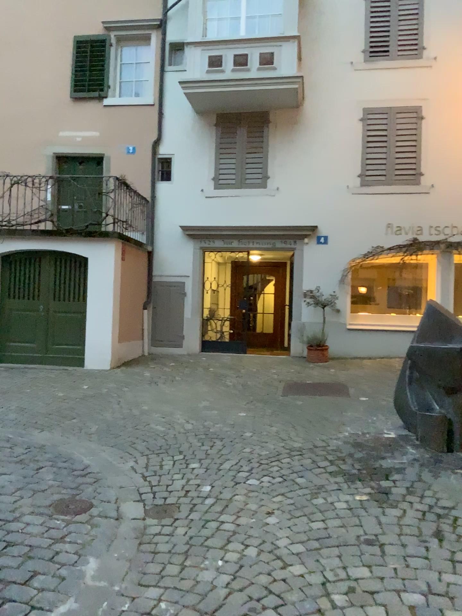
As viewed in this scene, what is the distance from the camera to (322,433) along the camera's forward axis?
4.62m

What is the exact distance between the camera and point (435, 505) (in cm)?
310

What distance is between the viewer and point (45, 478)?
3.71 m

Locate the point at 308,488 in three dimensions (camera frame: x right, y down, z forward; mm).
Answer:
(523, 1257, 3434)

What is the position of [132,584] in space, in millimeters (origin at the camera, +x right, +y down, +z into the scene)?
(-460, 1334, 2408)

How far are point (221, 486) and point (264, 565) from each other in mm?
1087

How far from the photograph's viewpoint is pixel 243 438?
466 cm

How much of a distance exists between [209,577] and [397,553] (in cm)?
95

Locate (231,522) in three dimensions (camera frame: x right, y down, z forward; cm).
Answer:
(1, 130, 302)

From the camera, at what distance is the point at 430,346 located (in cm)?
416

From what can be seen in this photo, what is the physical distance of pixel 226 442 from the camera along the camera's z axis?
4547mm

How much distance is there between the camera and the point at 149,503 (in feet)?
11.0

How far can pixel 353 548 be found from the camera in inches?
104

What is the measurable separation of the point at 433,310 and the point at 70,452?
3.45 metres

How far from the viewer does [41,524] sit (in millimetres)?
2963
